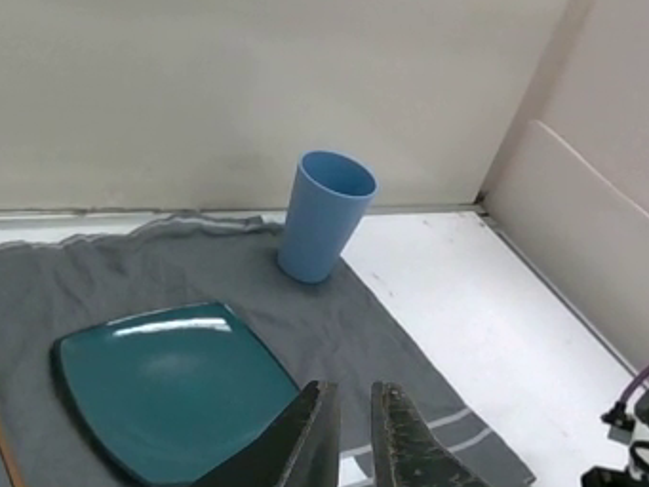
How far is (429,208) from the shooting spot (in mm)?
1097

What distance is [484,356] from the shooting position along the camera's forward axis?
82.3 cm

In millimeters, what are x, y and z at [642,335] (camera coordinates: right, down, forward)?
(420, 121, 948)

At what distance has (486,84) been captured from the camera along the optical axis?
101.4 centimetres

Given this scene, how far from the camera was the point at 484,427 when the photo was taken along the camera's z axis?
2.361ft

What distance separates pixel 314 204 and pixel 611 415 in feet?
1.151

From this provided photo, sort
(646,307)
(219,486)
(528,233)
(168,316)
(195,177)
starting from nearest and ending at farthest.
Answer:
(219,486)
(168,316)
(195,177)
(646,307)
(528,233)

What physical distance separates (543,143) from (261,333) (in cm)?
57.1

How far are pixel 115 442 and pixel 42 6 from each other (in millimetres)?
383

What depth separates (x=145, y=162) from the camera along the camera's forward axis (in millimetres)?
829

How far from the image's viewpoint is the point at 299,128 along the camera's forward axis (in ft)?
2.968

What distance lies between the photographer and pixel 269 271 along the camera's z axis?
80.8 cm

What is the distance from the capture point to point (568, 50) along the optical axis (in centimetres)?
102.9

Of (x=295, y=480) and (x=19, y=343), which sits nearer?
(x=295, y=480)

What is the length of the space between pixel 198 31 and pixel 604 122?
0.547 m

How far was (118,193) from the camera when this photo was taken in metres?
0.837

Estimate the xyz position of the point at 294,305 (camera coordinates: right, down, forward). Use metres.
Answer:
(-0.030, 0.065, 0.772)

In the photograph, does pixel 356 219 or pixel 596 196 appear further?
pixel 596 196

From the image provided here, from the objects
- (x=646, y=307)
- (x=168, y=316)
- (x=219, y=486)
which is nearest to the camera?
(x=219, y=486)

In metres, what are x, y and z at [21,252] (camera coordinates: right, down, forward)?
(-0.278, 0.010, 0.709)

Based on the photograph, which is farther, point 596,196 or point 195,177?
point 596,196

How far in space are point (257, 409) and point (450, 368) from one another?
246 millimetres

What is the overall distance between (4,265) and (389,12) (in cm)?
48.9
